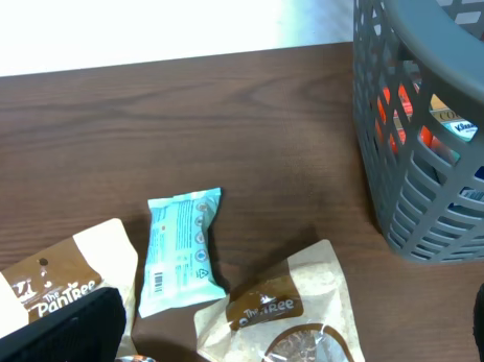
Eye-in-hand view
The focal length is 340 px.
Tell me how much farther the gripper must advance to line up with the teal packet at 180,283. Answer in inches.

7.2 in

What's the depth of the tan PanTree pouch at 277,330 in this frame? Answer in inches.

11.3 in

Sideways adjustment for the teal packet? Answer in inches.

left 3.9 in

To aim at the tan PanTree pouch at 277,330, where should the TCP go, across and up or down? Answer in inches.

left 0.2 in, down 6.4 in

